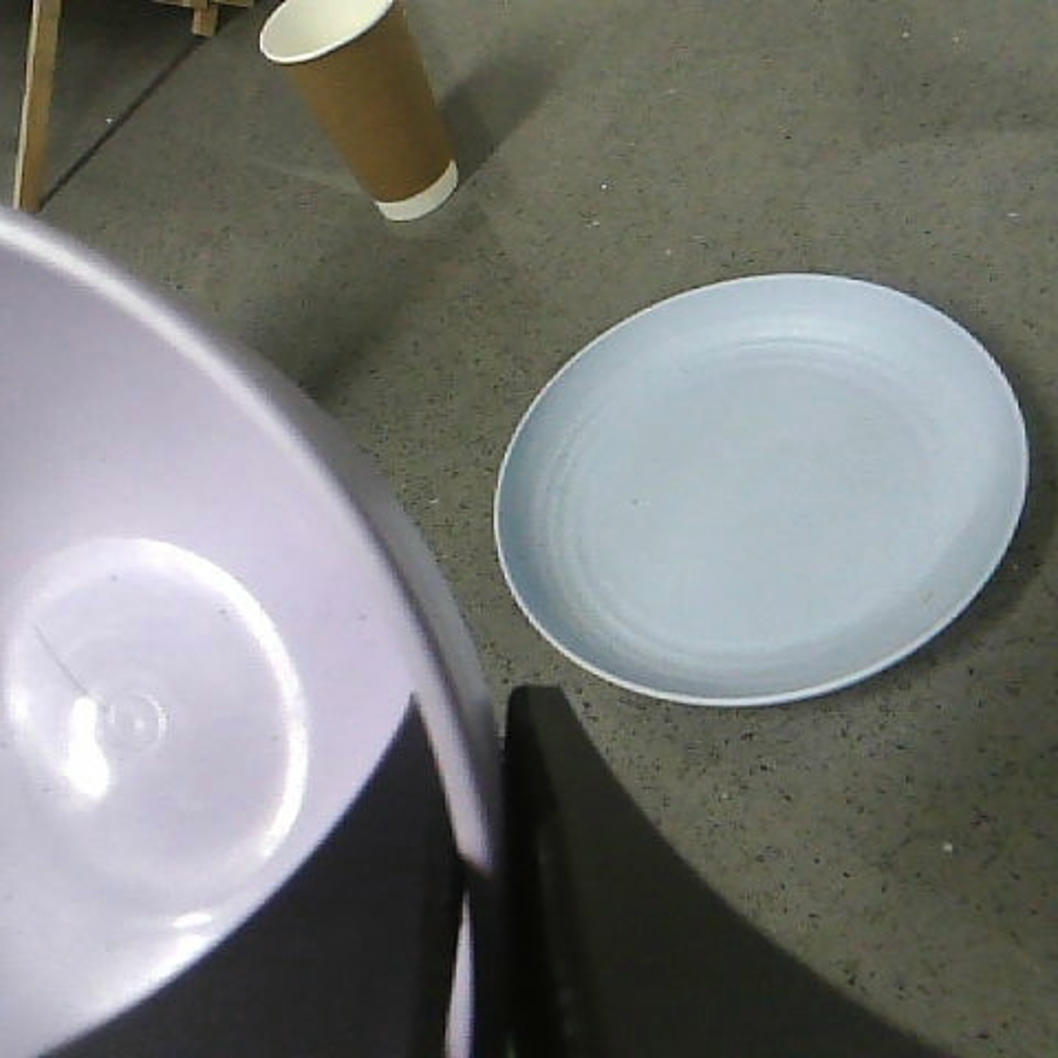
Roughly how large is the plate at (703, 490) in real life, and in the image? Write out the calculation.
Real size ≈ 21.8 cm
Edges: (499, 490), (1023, 490)
Size in the image = 1023 - 499 = 524 px
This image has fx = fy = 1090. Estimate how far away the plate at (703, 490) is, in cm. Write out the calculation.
Distance from the camera = focal length × real size / size in the image = 1090 × 21.8 / 524 = 45.3 cm
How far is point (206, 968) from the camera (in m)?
0.067
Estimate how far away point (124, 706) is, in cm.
15.8
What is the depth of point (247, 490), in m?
0.139
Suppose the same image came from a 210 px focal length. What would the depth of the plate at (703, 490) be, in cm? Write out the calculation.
Distance from the camera = focal length × real size / size in the image = 210 × 21.8 / 524 = 8.7 cm
